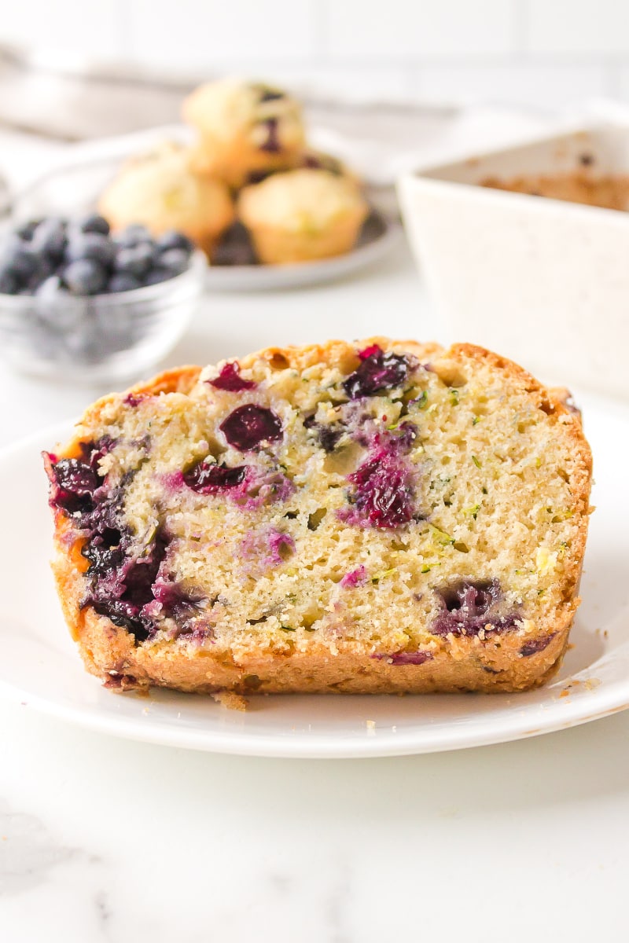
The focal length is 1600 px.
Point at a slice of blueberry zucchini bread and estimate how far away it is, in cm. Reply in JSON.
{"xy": [323, 522], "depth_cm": 33.2}
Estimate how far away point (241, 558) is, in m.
0.33
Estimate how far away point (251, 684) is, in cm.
32.6
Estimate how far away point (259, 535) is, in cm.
33.0
